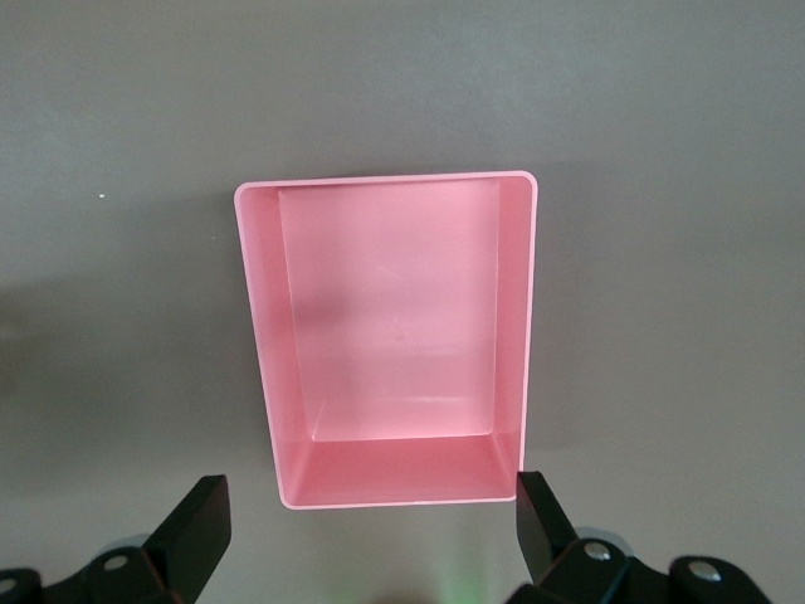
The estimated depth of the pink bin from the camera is 0.514 meters.
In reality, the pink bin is 0.244 meters wide.
